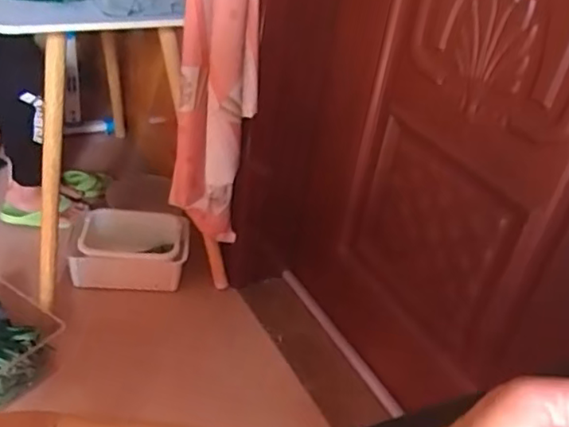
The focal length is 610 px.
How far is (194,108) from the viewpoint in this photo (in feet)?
4.227

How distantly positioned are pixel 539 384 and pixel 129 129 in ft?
7.025

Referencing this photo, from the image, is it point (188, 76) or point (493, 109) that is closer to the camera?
point (493, 109)

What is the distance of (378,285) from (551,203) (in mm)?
525

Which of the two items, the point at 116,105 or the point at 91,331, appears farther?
the point at 116,105

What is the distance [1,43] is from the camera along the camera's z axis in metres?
1.358

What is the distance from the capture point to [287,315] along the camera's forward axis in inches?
67.11

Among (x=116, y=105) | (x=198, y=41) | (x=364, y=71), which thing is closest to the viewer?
(x=198, y=41)

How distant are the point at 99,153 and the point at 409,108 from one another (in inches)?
57.86

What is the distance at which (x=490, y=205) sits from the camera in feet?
3.515

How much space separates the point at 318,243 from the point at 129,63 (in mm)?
943

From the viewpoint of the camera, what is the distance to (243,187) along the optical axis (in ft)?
5.996

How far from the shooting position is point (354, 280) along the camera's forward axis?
1.501 meters

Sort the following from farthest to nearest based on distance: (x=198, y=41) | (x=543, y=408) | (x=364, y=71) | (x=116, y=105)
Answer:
(x=116, y=105)
(x=364, y=71)
(x=198, y=41)
(x=543, y=408)

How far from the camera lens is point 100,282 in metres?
1.564

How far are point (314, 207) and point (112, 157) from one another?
1.012 meters

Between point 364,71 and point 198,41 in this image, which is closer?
point 198,41

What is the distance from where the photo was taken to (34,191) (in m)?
1.634

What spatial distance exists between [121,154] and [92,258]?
2.871ft

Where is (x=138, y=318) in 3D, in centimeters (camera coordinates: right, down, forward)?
(-38.1, 27.5, 156.5)

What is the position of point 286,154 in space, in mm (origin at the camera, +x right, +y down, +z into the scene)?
(7, -172, 1781)

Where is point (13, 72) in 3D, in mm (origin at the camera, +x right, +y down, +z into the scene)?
(-622, -324, 1382)

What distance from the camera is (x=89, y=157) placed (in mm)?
2322
